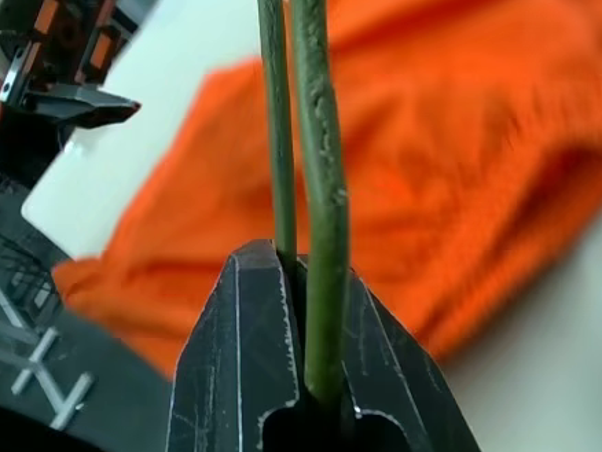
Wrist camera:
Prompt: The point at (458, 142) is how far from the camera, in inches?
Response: 10.1 in

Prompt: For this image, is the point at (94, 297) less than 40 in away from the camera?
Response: Yes

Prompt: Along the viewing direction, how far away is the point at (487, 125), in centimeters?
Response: 25.3 cm

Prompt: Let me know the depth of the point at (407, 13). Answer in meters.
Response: 0.344 m

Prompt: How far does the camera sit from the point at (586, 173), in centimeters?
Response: 23.2 cm

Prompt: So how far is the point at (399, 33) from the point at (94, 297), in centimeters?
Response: 29.0 cm

